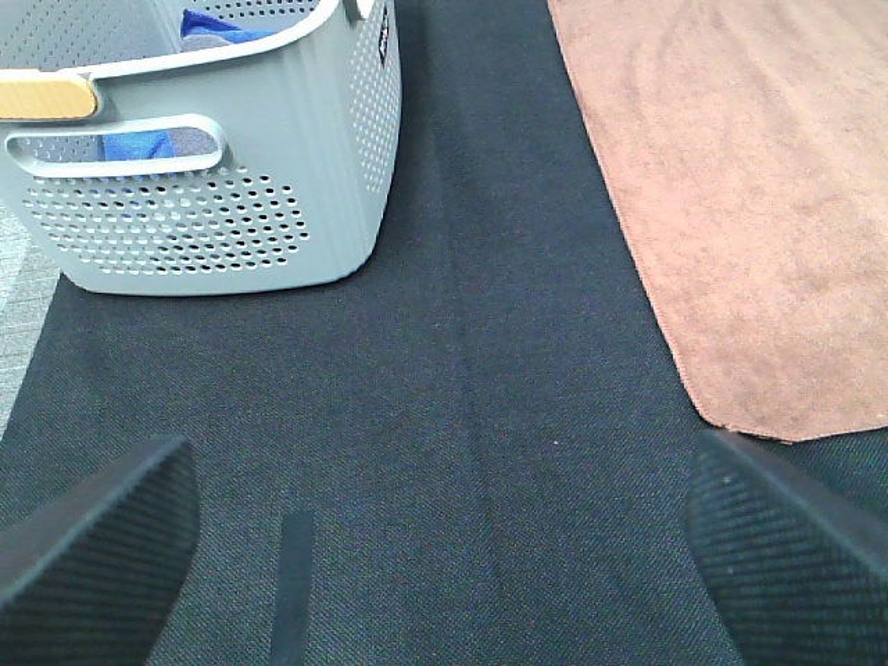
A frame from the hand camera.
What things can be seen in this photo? A plastic basket with cloth inside, an orange-brown cloth, a dark fabric surface, and two dark gripper fingers at the bottom edge.
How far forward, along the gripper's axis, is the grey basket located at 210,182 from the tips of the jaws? 296 millimetres
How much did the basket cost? The photo can't show its price.
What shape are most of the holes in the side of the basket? Small and round or oval.
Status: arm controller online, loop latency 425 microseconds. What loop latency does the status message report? 425 microseconds.
